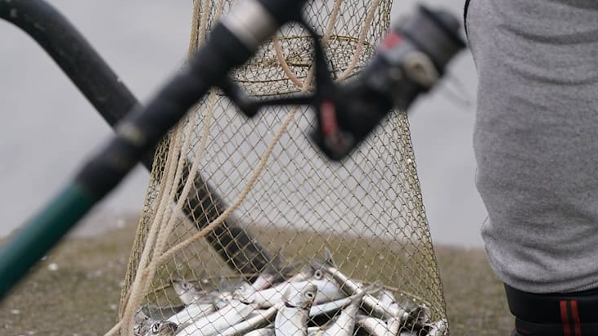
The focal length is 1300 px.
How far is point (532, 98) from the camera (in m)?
1.03
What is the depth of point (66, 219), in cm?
85.7
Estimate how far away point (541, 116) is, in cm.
103.1
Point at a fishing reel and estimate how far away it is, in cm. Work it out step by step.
Position in the image: (374, 84)
Edges: (249, 116), (460, 35)
Size in the image = sqrt((460 - 249)**2 + (116 - 35)**2) = 226 px
Actual size ~ 14.7 cm
Depth = focal length * actual size / size in the image = 1300 * 14.7 / 226 = 84.6 cm
